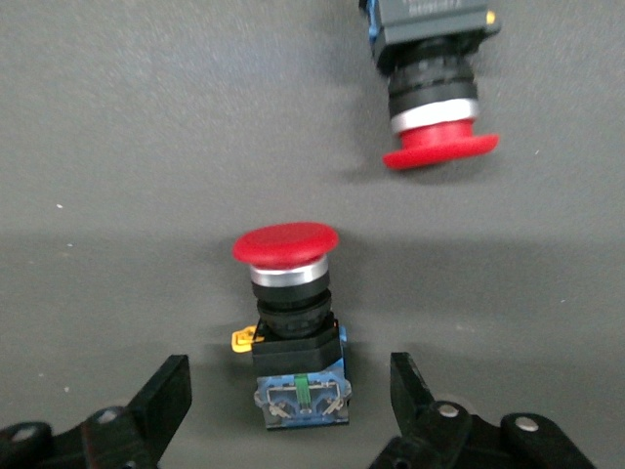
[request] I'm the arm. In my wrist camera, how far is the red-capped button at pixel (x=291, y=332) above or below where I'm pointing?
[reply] up 2.9 cm
